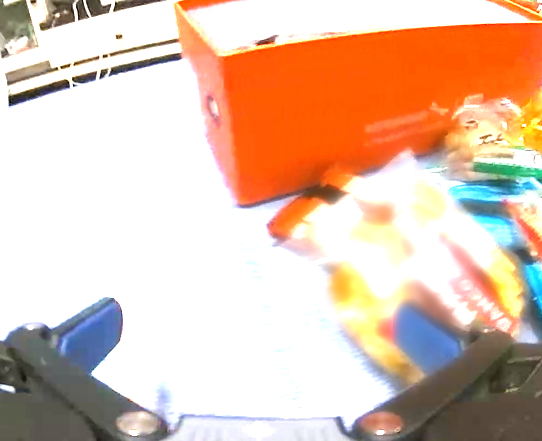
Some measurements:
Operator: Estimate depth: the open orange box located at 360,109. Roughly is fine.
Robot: 0.25 m
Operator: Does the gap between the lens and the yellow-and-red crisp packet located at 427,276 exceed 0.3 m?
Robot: No
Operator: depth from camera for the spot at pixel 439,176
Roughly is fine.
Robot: 0.27 m
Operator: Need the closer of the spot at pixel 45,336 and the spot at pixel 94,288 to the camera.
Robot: The spot at pixel 45,336
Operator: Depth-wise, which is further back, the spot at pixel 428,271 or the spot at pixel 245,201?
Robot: The spot at pixel 245,201
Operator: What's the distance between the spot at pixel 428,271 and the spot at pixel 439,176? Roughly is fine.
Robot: 0.12 m
